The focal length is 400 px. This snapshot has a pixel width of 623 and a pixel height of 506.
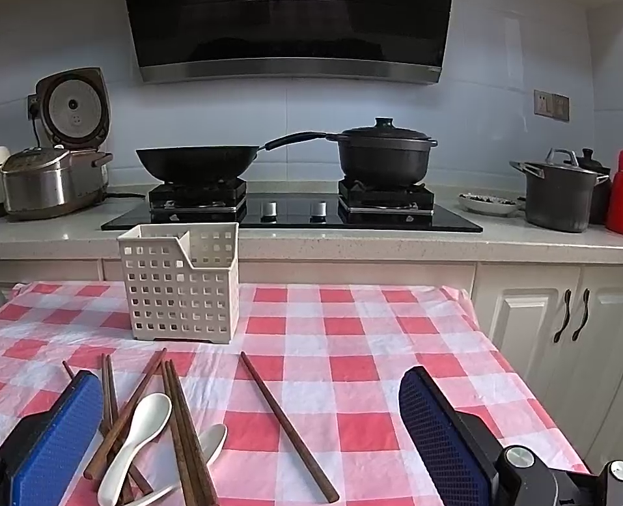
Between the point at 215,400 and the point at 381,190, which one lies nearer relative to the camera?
the point at 215,400

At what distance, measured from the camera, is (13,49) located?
105.1 cm

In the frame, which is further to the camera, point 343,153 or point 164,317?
point 343,153

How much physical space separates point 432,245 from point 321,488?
0.520 meters

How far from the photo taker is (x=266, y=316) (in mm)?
602

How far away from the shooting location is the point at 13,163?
82.6 cm

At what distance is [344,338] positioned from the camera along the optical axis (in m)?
0.542

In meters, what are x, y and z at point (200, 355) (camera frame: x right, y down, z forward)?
(-0.137, 0.130, 0.481)

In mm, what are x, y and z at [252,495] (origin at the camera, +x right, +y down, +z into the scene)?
(-41, 192, 276)

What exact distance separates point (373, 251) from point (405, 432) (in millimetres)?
395

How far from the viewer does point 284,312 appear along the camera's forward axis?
0.617 meters

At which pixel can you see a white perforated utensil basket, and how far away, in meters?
(183, 284), 0.486 meters

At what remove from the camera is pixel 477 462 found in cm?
7.3

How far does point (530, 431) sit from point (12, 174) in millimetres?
1170

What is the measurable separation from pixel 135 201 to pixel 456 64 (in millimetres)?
1123

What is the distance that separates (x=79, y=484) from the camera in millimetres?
254

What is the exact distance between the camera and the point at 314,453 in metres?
0.329

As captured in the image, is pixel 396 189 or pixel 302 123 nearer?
pixel 396 189
